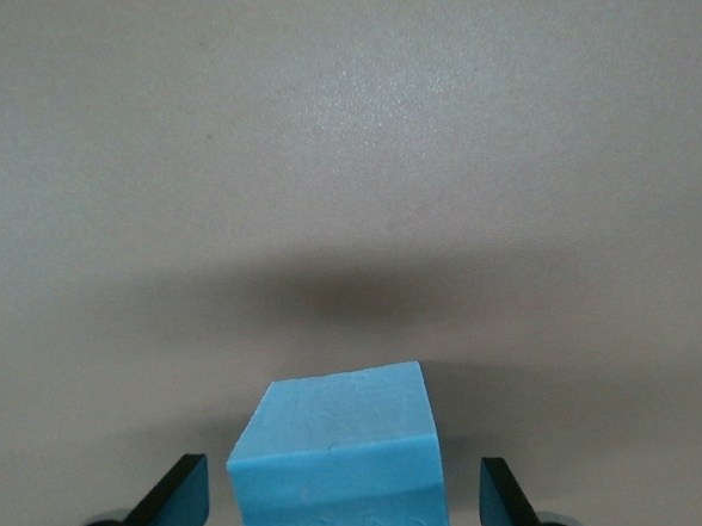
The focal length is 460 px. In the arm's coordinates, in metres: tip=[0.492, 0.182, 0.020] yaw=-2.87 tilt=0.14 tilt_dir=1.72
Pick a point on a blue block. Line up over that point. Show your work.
Blue block: pixel (338, 478)
Where the gripper would land: (345, 466)
Error right in the picture ≈ 0.002 m
Error up in the picture ≈ 0.021 m (measured parallel to the ground, though from here the point appears below the landing spot)
Picture right, in the arm's axes = (cos(yaw), sin(yaw)) = (cos(-2.87), sin(-2.87)) = (-0.963, -0.268)
Picture up, in the arm's axes = (-sin(yaw), cos(yaw)) = (0.268, -0.963)
Move = error right × picture right + error up × picture up = 0.002 × (-0.963, -0.268) + 0.021 × (0.268, -0.963) = (0.004, -0.021) m
Target = tip + move = (0.492, 0.182) + (0.004, -0.021) = (0.496, 0.161) m
Length of the move = √(0.004² + (-0.021)²) = 0.021 m
Already lined up (within 0.02 m)? 0.021 ≥ 0.02, so no
